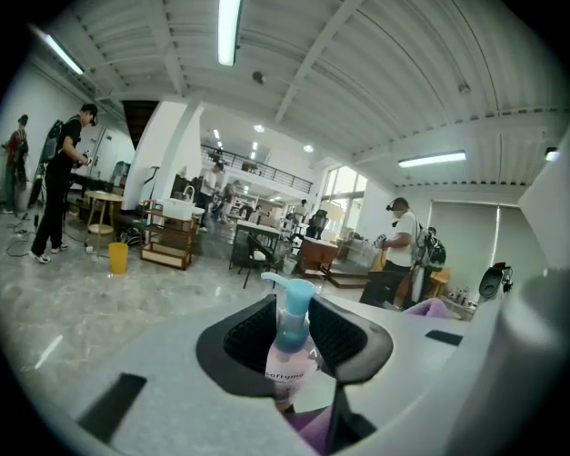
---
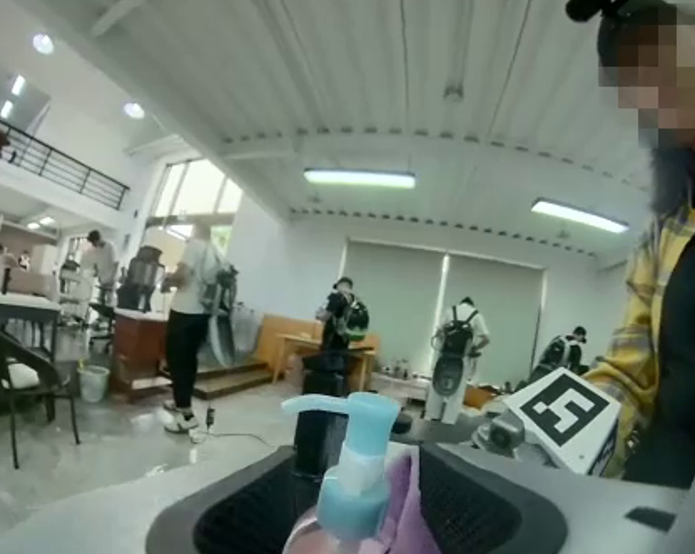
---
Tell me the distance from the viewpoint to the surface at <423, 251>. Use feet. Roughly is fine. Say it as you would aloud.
fourteen feet
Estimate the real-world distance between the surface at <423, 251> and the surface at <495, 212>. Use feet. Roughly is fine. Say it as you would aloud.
four feet
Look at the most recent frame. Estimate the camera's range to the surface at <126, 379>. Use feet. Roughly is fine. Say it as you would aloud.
five feet
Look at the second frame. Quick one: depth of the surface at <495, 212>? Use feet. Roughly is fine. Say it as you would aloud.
ten feet
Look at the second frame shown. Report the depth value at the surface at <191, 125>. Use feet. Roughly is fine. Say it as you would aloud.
seven feet
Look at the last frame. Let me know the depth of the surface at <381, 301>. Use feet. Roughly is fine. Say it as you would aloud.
fourteen feet
